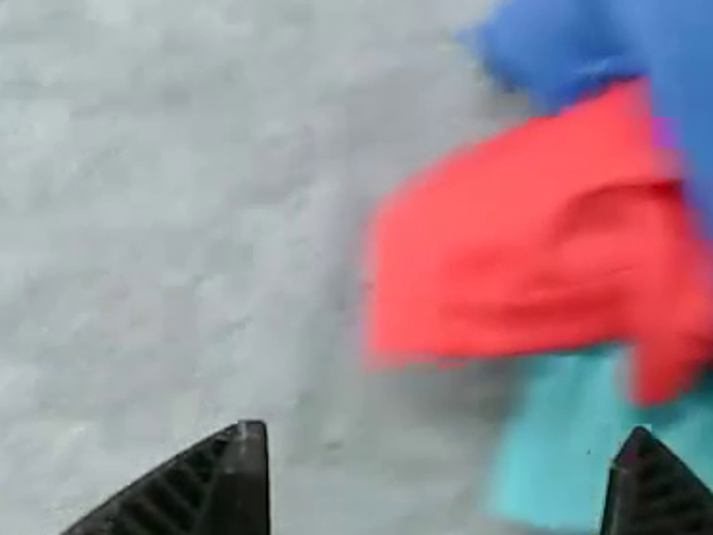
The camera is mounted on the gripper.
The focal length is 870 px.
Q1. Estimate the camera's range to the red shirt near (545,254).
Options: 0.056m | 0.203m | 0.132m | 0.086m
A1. 0.203m

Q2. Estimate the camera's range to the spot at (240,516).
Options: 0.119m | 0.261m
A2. 0.119m

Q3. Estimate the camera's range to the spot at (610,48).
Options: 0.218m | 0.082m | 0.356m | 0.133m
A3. 0.218m

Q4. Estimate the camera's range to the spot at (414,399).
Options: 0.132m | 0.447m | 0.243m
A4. 0.243m

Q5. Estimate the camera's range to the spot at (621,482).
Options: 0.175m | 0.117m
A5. 0.117m

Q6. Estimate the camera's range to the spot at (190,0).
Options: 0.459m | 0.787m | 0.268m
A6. 0.268m

